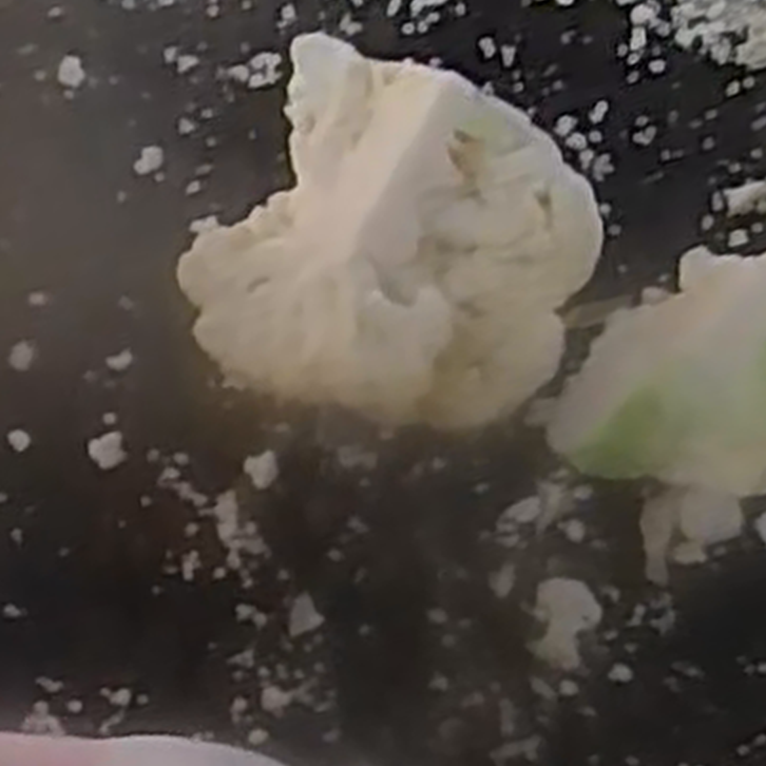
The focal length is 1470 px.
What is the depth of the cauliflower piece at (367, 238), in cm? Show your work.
Endpoints: (195, 232), (557, 367)
Real span ≈ 12.0 cm
Apparent span = √((557 − 195)² + (367 − 232)²) = 386 px
Distance = focal length × real span ÷ apparent span = 1470 × 12.0 ÷ 386 = 45.7 cm
